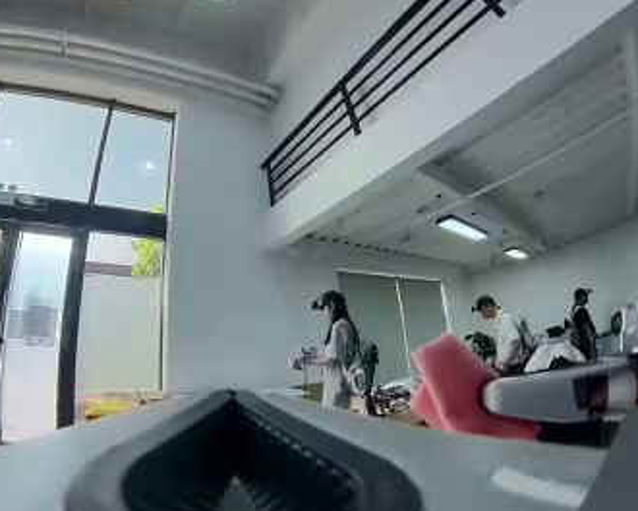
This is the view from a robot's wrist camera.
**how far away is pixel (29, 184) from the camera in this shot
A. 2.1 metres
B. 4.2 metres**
A.

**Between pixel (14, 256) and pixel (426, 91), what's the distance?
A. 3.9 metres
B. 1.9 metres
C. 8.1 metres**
A.

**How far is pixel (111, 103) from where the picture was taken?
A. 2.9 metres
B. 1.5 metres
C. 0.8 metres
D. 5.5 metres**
A.

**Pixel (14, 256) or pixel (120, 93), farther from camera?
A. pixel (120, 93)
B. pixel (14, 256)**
A.

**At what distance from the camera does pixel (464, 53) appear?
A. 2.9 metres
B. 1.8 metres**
B.

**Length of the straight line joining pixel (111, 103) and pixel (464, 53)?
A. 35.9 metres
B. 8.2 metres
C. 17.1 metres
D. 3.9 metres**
D.

